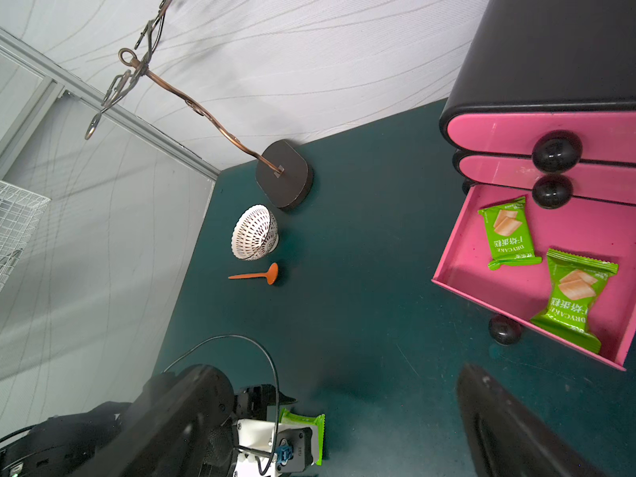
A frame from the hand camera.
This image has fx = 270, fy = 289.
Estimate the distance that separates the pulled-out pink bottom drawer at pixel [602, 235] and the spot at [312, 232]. The 3D distance between the pulled-out pink bottom drawer at pixel [602, 235] and the spot at [312, 232] comes to 41.3 cm.
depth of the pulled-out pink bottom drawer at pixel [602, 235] Measured from the camera, the pulled-out pink bottom drawer at pixel [602, 235] is 27.2 cm away.
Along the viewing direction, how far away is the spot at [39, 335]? The range from the camera to the spot at [39, 335] is 59.8 cm.
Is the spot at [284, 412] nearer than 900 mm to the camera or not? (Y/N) Y
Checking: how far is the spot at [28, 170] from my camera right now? In this image, the depth of the spot at [28, 170] is roughly 57.8 cm.
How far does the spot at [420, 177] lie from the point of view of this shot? The z-distance from the camera to the spot at [420, 177] is 44.2 cm.
